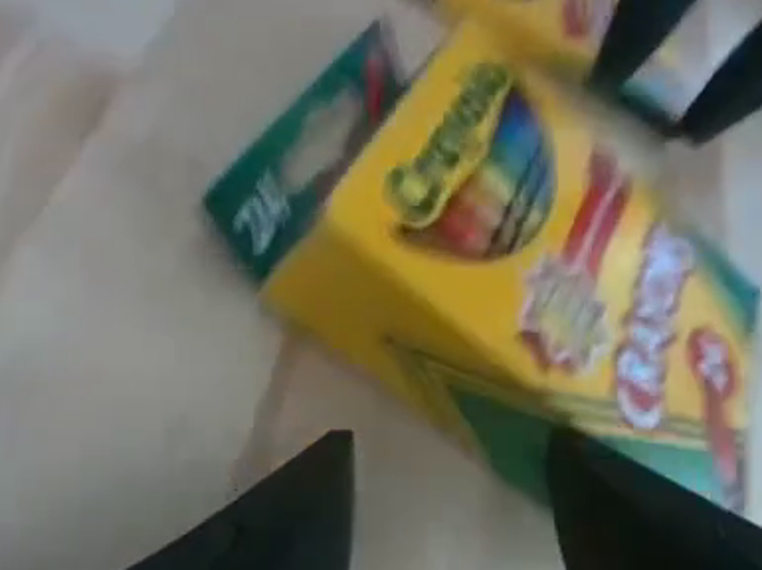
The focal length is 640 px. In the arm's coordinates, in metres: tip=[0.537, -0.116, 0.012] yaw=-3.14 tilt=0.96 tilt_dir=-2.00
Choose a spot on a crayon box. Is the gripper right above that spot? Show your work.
Crayon box: at (523, 299)
Going straight down, the gripper lands at: (418, 477)
Error right in the picture ≈ 0.004 m
Error up in the picture ≈ 0.024 m
Picture right, in the arm's axes = (cos(yaw), sin(yaw)) = (cos(-3.14), sin(-3.14)) = (-1.000, -0.002)
Picture up, in the arm's axes = (-sin(yaw), cos(yaw)) = (0.002, -1.000)
Move = error right × picture right + error up × picture up = 0.004 × (-1.000, -0.002) + 0.024 × (0.002, -1.000) = (-0.004, -0.024) m
Target = tip + move = (0.537, -0.116) + (-0.004, -0.024) = (0.533, -0.140) m
Length of the move = √((-0.004)² + (-0.024)²) = 0.024 m
Lined up (within 0.02 m)? 0.024 ≥ 0.02, so no
